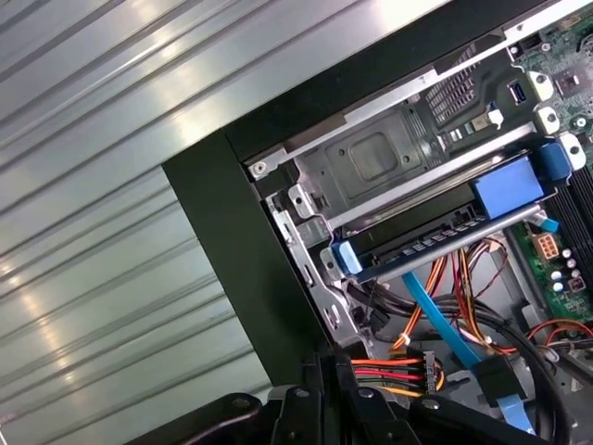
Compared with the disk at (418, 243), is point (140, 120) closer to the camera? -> no
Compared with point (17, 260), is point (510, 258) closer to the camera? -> yes
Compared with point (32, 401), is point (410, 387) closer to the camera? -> yes
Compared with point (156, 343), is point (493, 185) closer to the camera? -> yes
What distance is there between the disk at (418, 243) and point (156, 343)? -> 30 cm
